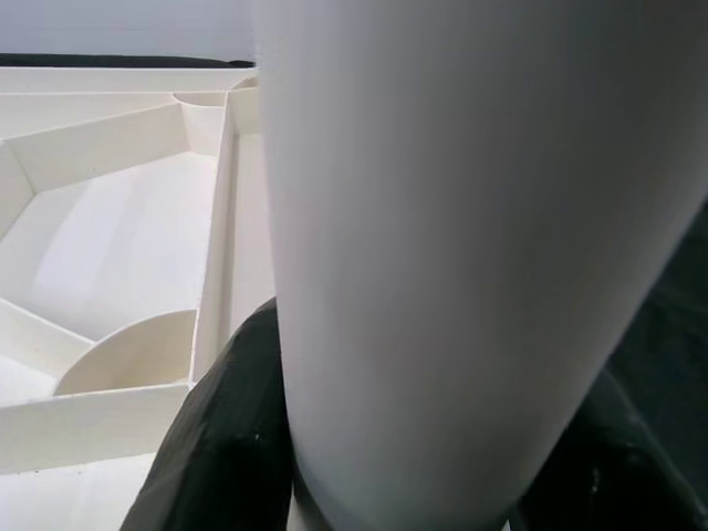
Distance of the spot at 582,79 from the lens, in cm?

4 centimeters.

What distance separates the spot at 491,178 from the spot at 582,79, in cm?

1 centimeter.

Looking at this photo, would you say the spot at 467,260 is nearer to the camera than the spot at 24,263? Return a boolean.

True

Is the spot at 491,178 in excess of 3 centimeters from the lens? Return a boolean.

True

